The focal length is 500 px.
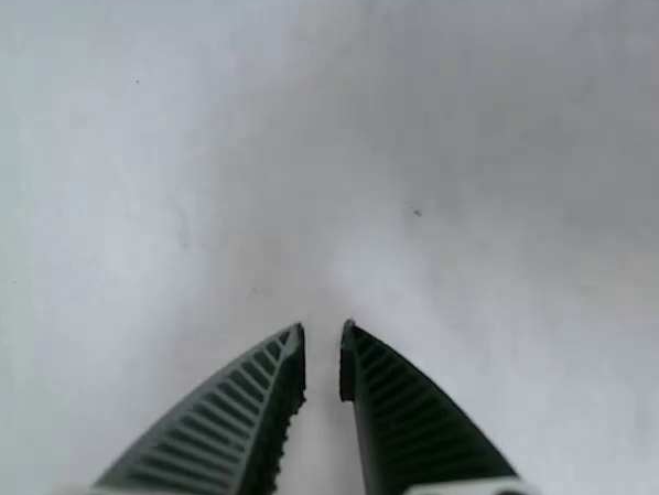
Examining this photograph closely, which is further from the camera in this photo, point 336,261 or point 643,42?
point 336,261

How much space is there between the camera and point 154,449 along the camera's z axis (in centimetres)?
8.7

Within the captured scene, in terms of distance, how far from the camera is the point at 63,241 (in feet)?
0.654

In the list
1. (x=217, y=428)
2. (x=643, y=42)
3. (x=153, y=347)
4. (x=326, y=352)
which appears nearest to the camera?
(x=217, y=428)

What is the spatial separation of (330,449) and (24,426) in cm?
13.9

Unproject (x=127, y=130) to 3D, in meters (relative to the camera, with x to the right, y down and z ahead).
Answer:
(-0.075, -0.043, 0.187)

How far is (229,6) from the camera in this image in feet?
0.557

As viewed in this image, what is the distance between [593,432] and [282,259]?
0.092 m

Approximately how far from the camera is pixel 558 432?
114 millimetres

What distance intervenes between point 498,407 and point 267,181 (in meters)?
0.093

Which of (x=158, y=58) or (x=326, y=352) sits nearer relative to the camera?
(x=326, y=352)

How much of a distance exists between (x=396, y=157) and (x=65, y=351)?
148mm

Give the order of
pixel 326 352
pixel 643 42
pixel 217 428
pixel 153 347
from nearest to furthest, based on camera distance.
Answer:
pixel 217 428, pixel 643 42, pixel 326 352, pixel 153 347

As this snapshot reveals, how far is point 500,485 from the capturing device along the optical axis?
0.076m

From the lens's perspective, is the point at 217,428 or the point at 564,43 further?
the point at 564,43

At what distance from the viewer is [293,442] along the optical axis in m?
0.145

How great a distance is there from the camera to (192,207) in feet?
0.559

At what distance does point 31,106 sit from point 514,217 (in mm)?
203

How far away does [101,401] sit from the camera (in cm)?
18.3

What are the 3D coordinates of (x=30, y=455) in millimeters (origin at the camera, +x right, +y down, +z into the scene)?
(-119, 83, 199)

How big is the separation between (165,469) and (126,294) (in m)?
0.110

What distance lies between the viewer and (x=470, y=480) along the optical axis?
0.080 m

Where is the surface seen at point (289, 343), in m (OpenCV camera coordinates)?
(-0.010, 0.023, 0.120)
